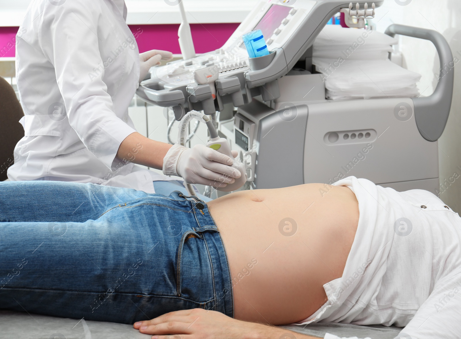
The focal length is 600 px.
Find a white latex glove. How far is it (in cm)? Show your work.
Pixel: (200, 165)
Endpoints: (164, 158), (239, 175)
Size in the image = √((239 − 164)² + (175 − 158)²) = 77 px
Actual size ≈ 17.3 cm
Depth = focal length × actual size / size in the image = 600 × 17.3 / 77 = 134.8 cm
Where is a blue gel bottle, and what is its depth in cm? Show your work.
Pixel: (255, 43)
Endpoints: (250, 32), (261, 56)
Size in the image = √((261 − 250)² + (56 − 32)²) = 26 px
Actual size ≈ 7.0 cm
Depth = focal length × actual size / size in the image = 600 × 7.0 / 26 = 161.5 cm
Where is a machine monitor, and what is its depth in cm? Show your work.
Pixel: (272, 19)
Endpoints: (262, 31), (284, 6)
Size in the image = √((284 − 262)² + (31 − 6)²) = 33 px
Actual size ≈ 10.2 cm
Depth = focal length × actual size / size in the image = 600 × 10.2 / 33 = 185.5 cm
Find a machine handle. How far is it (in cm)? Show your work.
Pixel: (444, 89)
Endpoints: (423, 28), (437, 139)
Size in the image = √((437 − 423)² + (139 − 28)²) = 112 px
Actual size ≈ 31.0 cm
Depth = focal length × actual size / size in the image = 600 × 31.0 / 112 = 166.1 cm
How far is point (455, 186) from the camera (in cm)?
191.3
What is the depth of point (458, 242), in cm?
130.5
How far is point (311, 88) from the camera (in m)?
1.685
